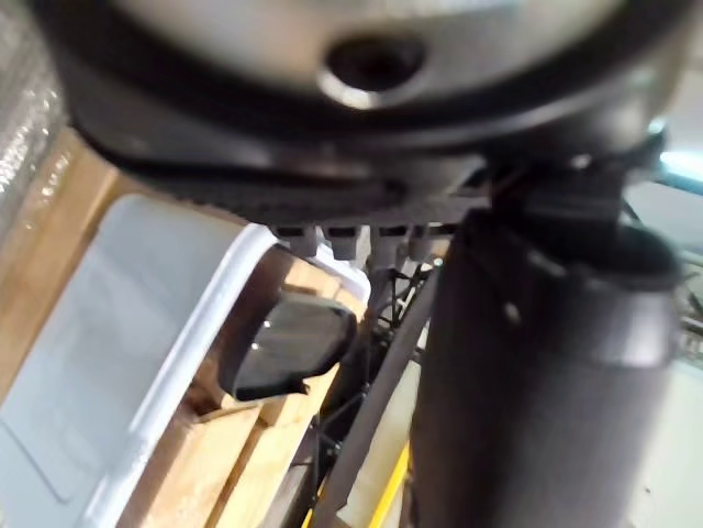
Prompt: how much behind pixel 289,117 is the housing @ 289,348
Use centimetres. Return JSON.
Response: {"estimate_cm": 44.8}

Prompt: Depth reading at pixel 442,317, in centimetres? Return JSON.
Response: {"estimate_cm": 6.5}

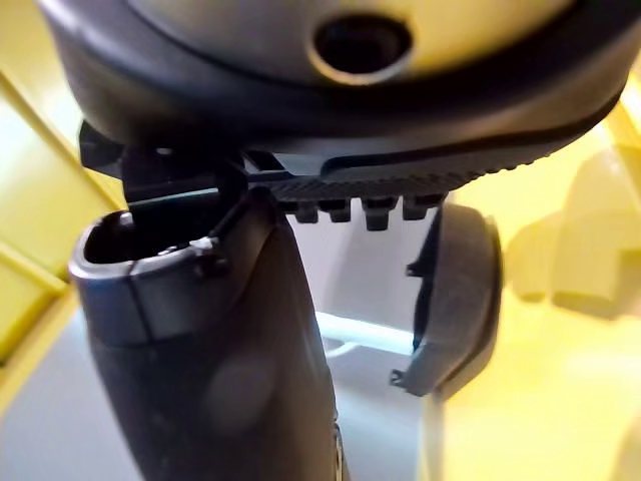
Prompt: Depth reading at pixel 318,356, in centimetres? Return JSON.
Response: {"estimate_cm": 8.2}

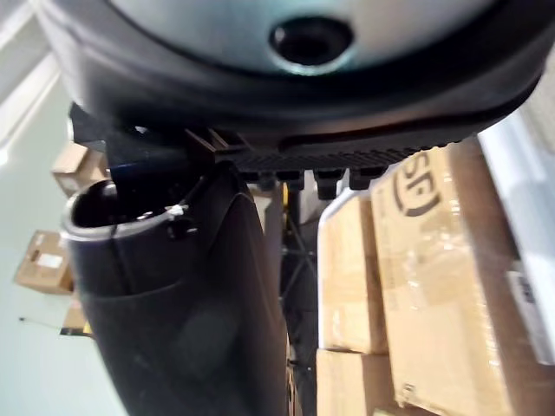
Prompt: Depth reading at pixel 406,393, in centimetres? Return JSON.
Response: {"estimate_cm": 25.9}

